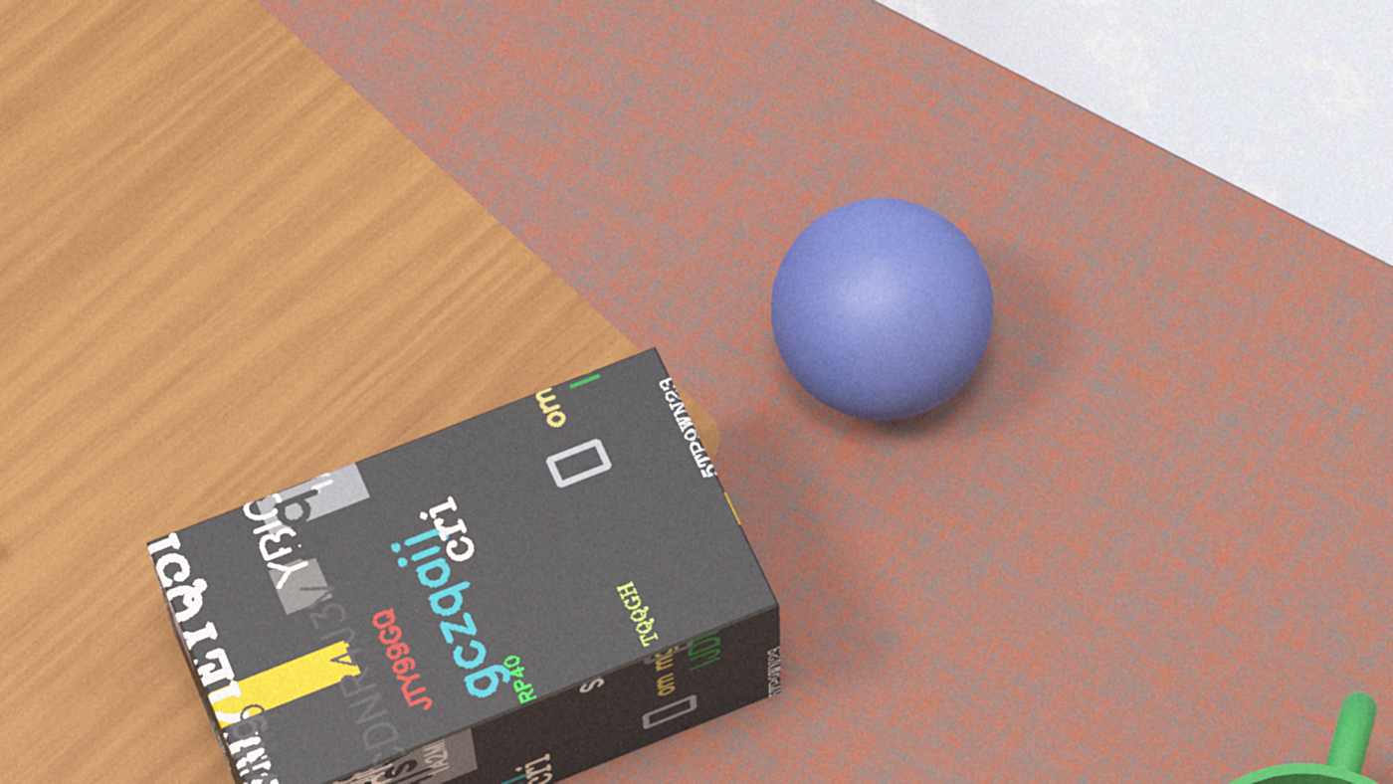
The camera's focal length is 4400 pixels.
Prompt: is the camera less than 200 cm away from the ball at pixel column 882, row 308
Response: yes

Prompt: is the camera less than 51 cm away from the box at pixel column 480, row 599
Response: no

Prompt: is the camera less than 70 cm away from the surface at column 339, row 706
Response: no

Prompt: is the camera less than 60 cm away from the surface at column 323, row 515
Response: no

